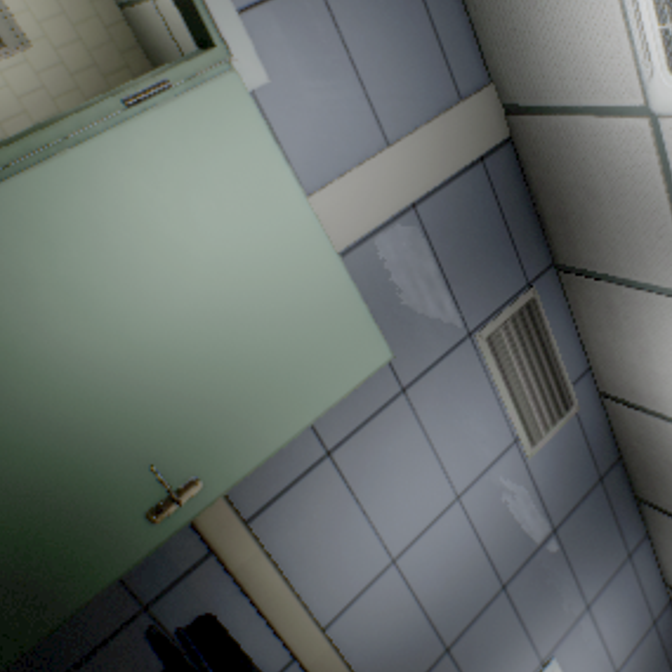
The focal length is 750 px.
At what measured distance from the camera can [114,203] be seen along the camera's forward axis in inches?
115

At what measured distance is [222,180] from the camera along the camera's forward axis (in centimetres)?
307

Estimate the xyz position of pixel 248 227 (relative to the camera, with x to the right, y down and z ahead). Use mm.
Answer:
(-322, -447, 3150)

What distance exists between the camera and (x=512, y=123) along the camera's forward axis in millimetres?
3771

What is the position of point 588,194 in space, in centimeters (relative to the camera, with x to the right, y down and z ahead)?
(128, -72, 362)

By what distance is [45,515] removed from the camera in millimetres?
3022

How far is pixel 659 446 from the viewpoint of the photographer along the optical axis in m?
4.51

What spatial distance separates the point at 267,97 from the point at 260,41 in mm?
226

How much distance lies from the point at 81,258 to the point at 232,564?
1.54m

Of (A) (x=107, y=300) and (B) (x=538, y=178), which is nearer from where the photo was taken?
(A) (x=107, y=300)

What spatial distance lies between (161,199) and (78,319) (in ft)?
1.69

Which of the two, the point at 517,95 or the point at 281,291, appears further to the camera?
the point at 517,95

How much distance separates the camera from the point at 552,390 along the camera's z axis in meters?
4.49

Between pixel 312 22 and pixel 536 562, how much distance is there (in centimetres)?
348

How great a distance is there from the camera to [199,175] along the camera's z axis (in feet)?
9.94

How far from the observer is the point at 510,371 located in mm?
4273

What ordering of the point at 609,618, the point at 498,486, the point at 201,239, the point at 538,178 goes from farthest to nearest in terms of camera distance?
the point at 609,618 → the point at 498,486 → the point at 538,178 → the point at 201,239

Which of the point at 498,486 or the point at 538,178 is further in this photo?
the point at 498,486

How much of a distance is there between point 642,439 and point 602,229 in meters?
1.64

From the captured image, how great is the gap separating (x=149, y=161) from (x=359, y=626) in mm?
2605

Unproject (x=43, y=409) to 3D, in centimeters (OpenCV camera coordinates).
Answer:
(-97, 24, 295)

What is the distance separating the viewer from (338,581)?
4.02 meters

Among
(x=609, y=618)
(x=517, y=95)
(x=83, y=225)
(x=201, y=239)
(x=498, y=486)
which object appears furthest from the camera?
(x=609, y=618)
